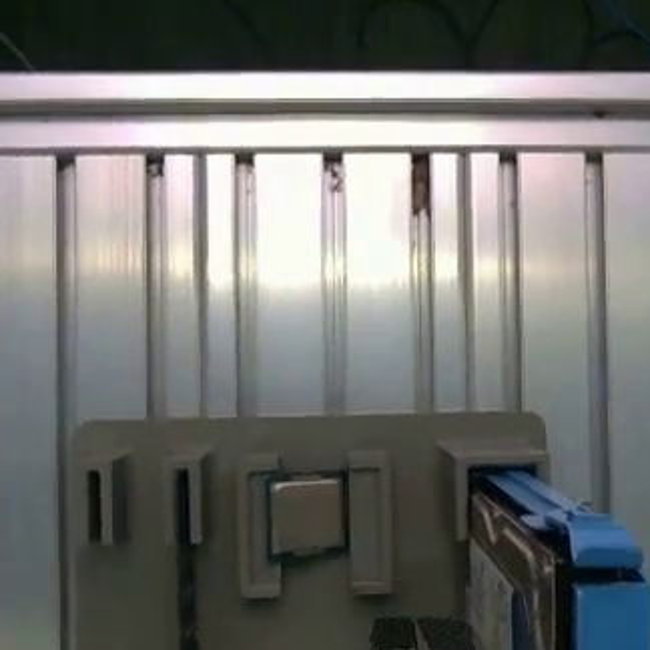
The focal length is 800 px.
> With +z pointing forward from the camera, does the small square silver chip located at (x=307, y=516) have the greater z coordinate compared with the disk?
yes
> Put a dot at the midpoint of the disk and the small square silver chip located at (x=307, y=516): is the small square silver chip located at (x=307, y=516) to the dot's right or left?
left
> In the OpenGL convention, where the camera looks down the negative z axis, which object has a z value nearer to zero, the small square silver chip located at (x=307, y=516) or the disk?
the disk
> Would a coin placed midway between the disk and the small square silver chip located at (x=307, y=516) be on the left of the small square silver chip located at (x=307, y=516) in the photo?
no
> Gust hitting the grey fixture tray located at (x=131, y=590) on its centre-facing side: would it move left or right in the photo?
left
